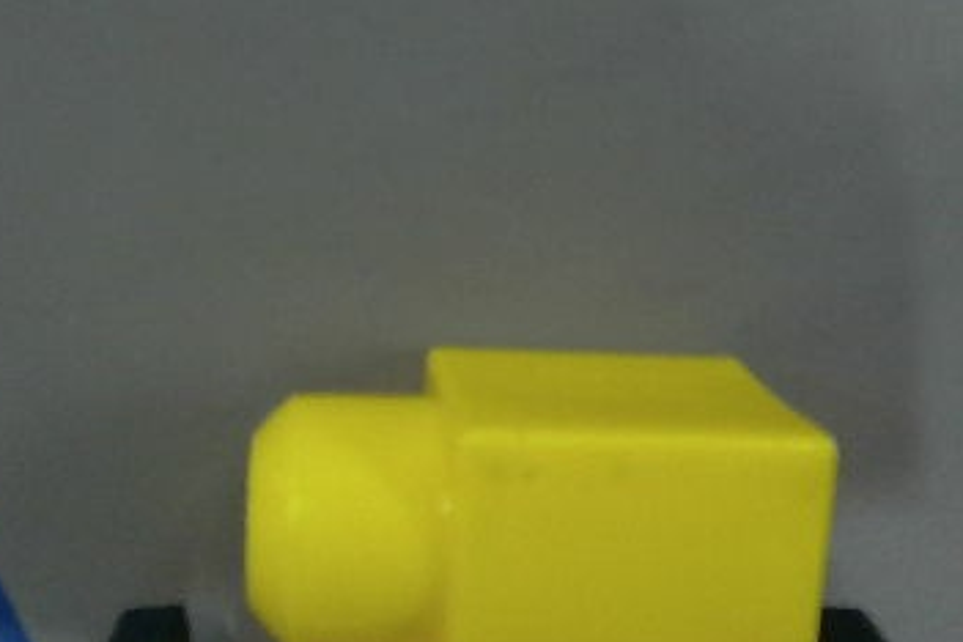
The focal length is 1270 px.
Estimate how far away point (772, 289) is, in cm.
15.5
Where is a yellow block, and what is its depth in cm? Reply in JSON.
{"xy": [591, 536], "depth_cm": 12.7}
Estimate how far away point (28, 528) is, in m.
0.152
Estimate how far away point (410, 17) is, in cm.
14.6
